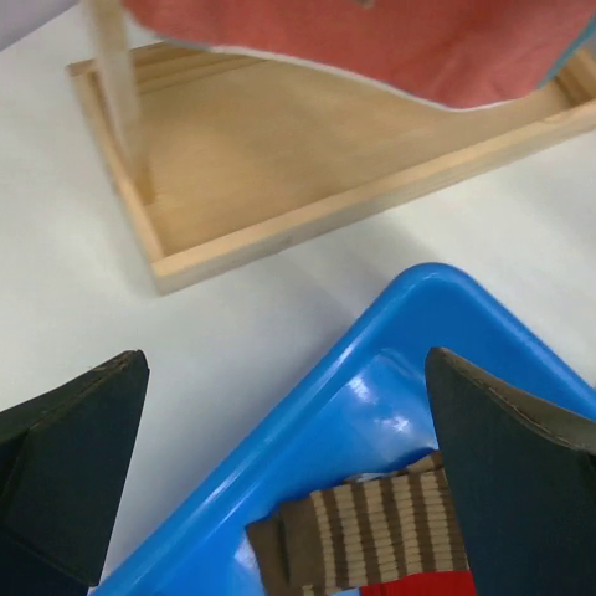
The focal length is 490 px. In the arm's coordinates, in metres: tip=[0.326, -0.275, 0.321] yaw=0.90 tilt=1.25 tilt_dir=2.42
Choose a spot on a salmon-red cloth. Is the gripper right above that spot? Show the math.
Salmon-red cloth: at (461, 34)
Where the gripper would land: (248, 429)
Gap right in the picture ~ 0.149 m
Gap up in the picture ~ 0.283 m
Picture right, in the arm's axes = (cos(yaw), sin(yaw)) = (cos(0.90), sin(0.90)) = (0.622, 0.783)
Picture up, in the arm's axes = (-sin(yaw), cos(yaw)) = (-0.783, 0.622)
Move = gap right * picture right + gap up * picture up = 0.149 * (0.622, 0.783) + 0.283 * (-0.783, 0.622) = (-0.129, 0.293) m
New position = tip + move = (0.326, -0.275) + (-0.129, 0.293) = (0.197, 0.018) m
Distance to move = sqrt((-0.129)**2 + 0.293**2) = 0.320 m
Lined up (within 0.02 m)? 0.320 >= 0.02, so no
